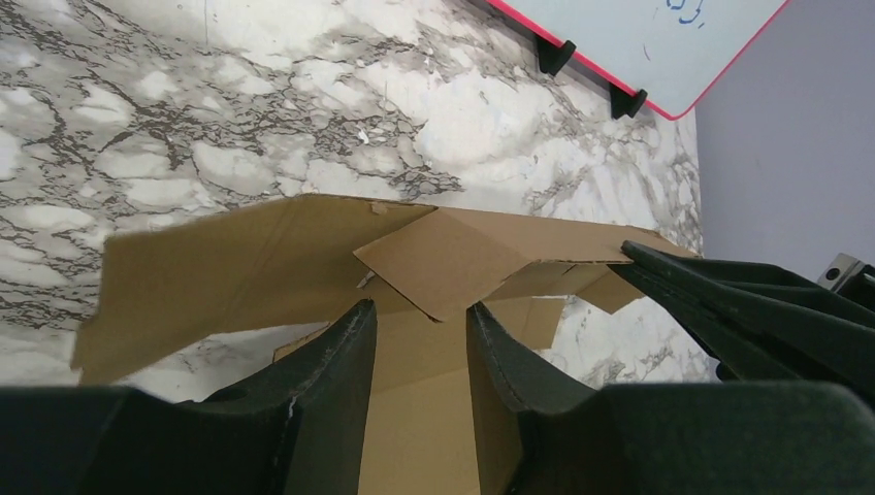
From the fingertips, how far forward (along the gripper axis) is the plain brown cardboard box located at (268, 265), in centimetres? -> Close to 1.0 centimetres.
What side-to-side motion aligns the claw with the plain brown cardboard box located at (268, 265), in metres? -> Best guess: 0.050 metres left.
